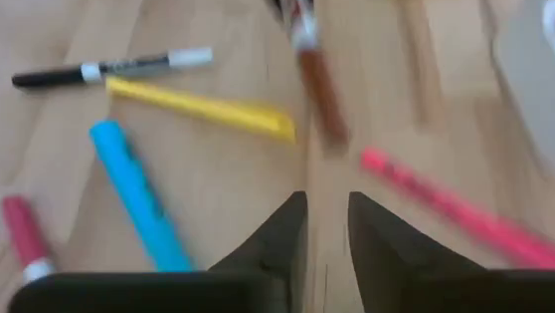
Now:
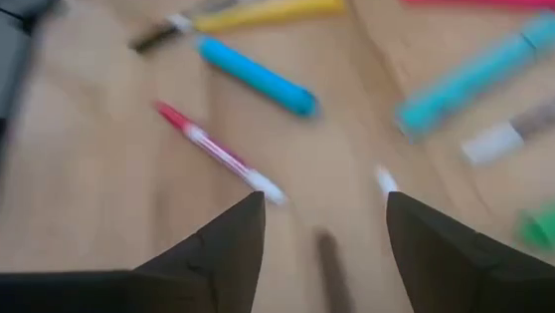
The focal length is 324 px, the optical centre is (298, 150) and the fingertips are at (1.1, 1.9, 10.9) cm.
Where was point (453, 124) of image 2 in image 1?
out of view
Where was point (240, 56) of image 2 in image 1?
[134, 165]
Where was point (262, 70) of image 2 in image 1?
[150, 205]
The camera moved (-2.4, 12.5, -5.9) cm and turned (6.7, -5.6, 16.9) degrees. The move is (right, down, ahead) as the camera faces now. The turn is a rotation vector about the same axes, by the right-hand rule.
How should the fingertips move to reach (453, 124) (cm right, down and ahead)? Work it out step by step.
In image 1: out of view, so can't triangulate
Depth by eye: about 19.7 cm
Right of the camera = (x - centre x) * depth / focal length = (453 - 298) * 19.7 / 324 = 9.4 cm
Down from the camera = (y - centre y) * depth / focal length = (124 - 150) * 19.7 / 324 = -1.6 cm
From the fingertips = (right, down, depth) - fingertips = (9.4, -1.6, 19.7) - (1.1, 1.9, 10.9) = (8.3, -3.5, 8.8) cm
Would closing now pinch that exact spot? no
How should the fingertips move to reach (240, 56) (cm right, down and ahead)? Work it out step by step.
In image 1: (134, 165)
Lens distortion: small
Without the rotation = (134, 165) rotated by (-6.7, 5.6, -16.9) degrees = (185, 243)
Shift in y = 243 - 56 = 187 px
Pixels from centre = 243 - 150 = 93 px
Depth = (focal length * move down - pixels from centre * move ahead) / shift = (324 * 12.5 - 93 * (-5.9)) / 187 = (4050 - (-548.7)) / 187 = 4598.7 / 187 = 24.6 cm
Right of the camera = (x - centre x) * depth / focal length = (240 - 298) * 24.6 / 324 = -4.4 cm
Down from the camera = (y - centre y) * depth / focal length = (56 - 150) * 24.6 / 324 = -7.1 cm
From the fingertips = (right, down, depth) - fingertips = (-4.4, -7.1, 24.6) - (1.1, 1.9, 10.9) = (-5.5, -9.0, 13.7) cm
Would closing now pinch that exact spot? no
